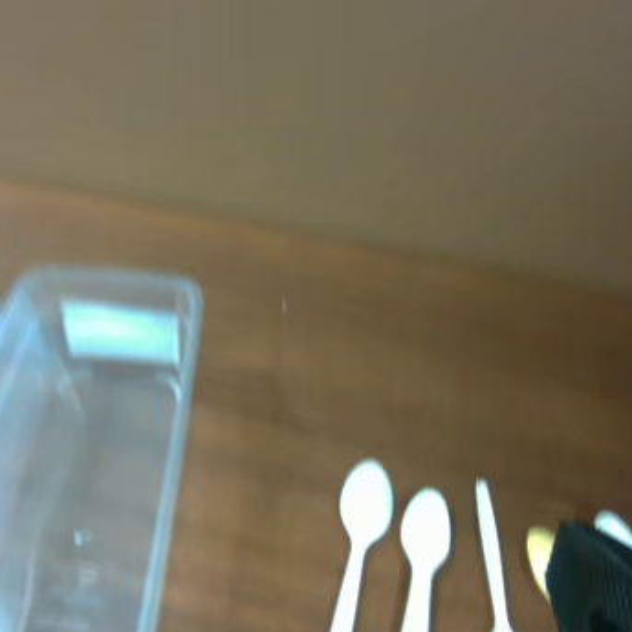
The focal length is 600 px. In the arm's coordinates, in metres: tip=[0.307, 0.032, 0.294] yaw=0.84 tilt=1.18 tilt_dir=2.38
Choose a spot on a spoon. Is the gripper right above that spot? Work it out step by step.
Spoon: pixel (365, 501)
Where the gripper would land: below the image
Offset right in the image ≈ 0.102 m
Offset up in the image ≈ 0.164 m
Image right, in the arm's axes = (cos(yaw), sin(yaw)) = (cos(0.84), sin(0.84)) = (0.667, 0.745)
Image up, in the arm's axes = (-sin(yaw), cos(yaw)) = (-0.745, 0.667)
Move = offset right · image right + offset up · image up = 0.102 · (0.667, 0.745) + 0.164 · (-0.745, 0.667) = (-0.054, 0.185) m
New position = tip + move = (0.307, 0.032) + (-0.054, 0.185) = (0.253, 0.217) m
Length of the move = √((-0.054)² + 0.185²) = 0.193 m
Lined up (within 0.02 m)? 0.193 ≥ 0.02, so no
